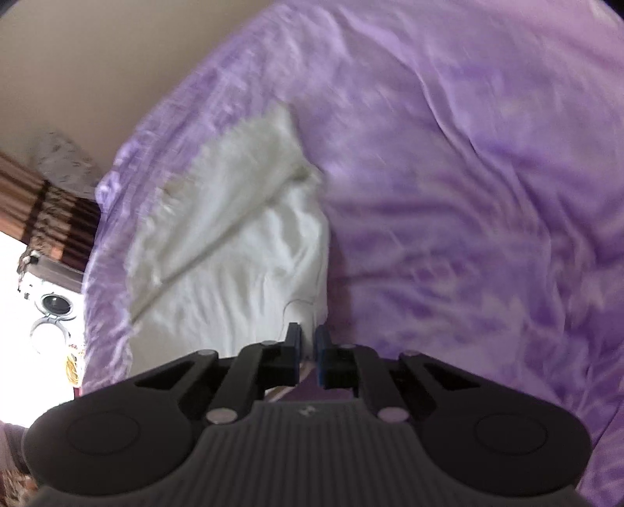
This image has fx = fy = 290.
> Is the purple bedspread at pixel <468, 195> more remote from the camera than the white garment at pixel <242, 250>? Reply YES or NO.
NO.
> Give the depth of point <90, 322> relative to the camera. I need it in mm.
Looks like 662 millimetres.
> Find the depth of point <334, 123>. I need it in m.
0.413 metres from the camera.
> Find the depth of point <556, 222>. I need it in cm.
Point <556, 222> sits about 20.0 centimetres away.
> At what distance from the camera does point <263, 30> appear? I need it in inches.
Roughly 30.5 inches.
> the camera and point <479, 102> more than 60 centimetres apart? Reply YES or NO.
NO.
